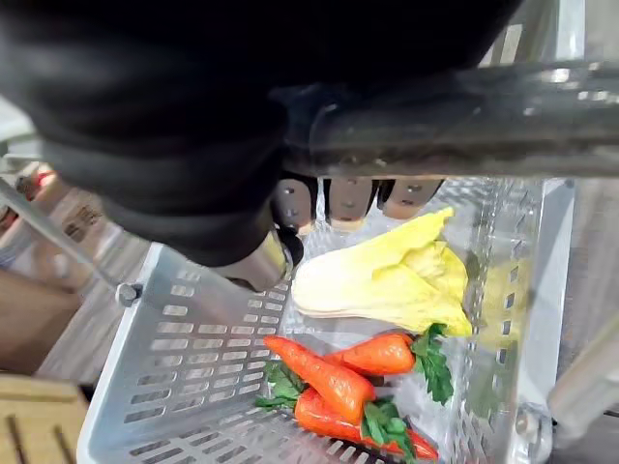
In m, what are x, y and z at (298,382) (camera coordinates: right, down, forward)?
(-0.004, 0.166, 0.349)

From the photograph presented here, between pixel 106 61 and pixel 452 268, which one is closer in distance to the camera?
pixel 106 61

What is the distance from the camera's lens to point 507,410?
14.1 centimetres

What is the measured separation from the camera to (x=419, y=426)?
297 millimetres

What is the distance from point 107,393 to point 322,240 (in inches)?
11.20

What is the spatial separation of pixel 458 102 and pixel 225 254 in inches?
2.50

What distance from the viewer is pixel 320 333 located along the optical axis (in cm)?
37.4

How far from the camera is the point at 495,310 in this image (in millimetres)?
204

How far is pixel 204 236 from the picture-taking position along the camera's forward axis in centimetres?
7.0

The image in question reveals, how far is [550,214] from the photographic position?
154 millimetres

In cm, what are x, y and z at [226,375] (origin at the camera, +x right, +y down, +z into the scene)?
(-8.3, 14.6, 32.3)

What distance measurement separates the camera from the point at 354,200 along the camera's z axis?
97 mm

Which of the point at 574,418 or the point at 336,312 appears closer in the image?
the point at 574,418

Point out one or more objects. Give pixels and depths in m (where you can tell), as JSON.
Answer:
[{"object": "pale yellow cabbage", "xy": [387, 276], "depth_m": 0.315}, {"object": "wire basket", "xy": [163, 387]}, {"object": "carrots", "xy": [338, 381], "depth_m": 0.295}]

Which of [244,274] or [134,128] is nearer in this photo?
[134,128]

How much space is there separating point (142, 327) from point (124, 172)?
0.220 metres

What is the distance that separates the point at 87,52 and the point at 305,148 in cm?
4.2

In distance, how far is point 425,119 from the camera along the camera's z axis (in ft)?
0.181
